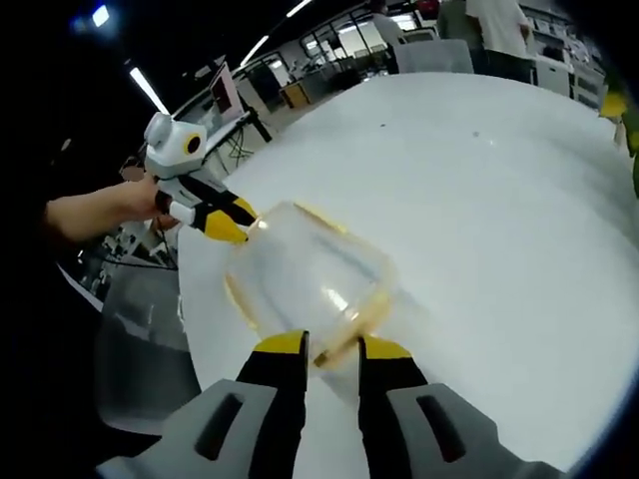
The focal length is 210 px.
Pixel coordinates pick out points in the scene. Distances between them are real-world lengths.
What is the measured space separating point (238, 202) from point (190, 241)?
396mm

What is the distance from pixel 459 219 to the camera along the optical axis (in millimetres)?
209

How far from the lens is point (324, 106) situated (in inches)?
30.59

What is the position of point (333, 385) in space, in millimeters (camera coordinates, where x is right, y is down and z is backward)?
(6, 134, -166)

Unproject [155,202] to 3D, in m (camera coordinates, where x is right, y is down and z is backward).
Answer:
(-0.206, -0.049, -0.189)

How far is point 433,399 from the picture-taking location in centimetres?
4.8

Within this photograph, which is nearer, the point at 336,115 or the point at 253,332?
the point at 253,332

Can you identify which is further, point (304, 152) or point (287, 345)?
point (304, 152)

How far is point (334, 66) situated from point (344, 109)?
4970mm

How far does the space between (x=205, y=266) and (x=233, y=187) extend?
1.034 feet

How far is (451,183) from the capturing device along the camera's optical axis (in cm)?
24.3

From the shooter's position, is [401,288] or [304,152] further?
[304,152]

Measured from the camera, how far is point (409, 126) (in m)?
0.376

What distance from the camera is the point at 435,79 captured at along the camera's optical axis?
1.790ft

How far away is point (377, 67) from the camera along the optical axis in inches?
137.39

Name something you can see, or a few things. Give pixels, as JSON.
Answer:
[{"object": "yellow latch", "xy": [368, 315]}, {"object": "grey chair", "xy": [140, 339]}, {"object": "container", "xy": [311, 274]}]

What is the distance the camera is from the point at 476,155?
0.250 m

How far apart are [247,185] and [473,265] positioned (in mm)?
565
